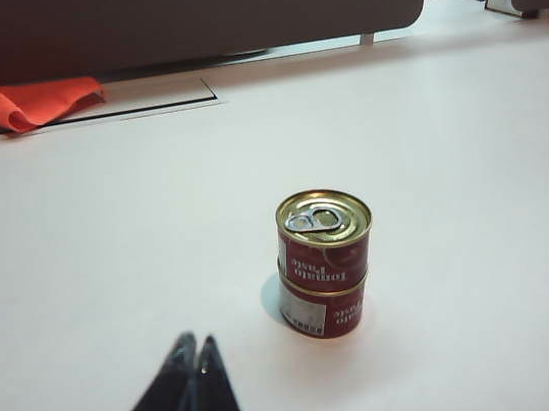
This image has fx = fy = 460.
Going 6.8 centimetres along the direction the fingers point: short of the can seen at (323, 225) still?
yes
In this picture, the can seen at (323, 225) is left of the gripper or right?
right
